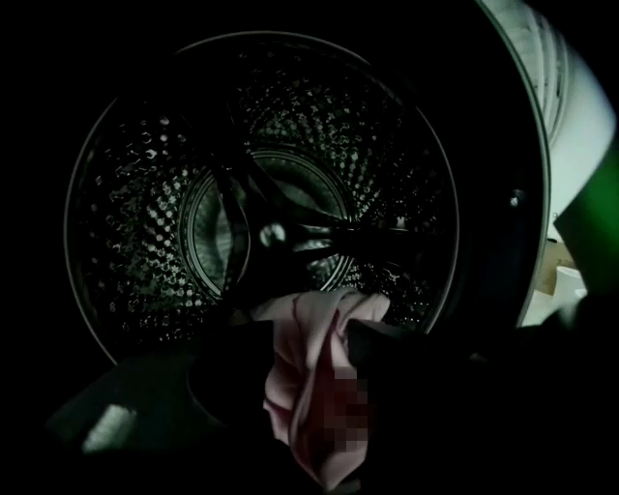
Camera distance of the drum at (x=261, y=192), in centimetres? 37 cm
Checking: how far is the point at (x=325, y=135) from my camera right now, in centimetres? 29 cm
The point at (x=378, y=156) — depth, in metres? 0.25 m
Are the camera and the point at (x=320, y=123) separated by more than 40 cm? No
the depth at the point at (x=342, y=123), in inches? 9 in
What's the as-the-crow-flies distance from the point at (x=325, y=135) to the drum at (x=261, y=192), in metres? 0.21 m
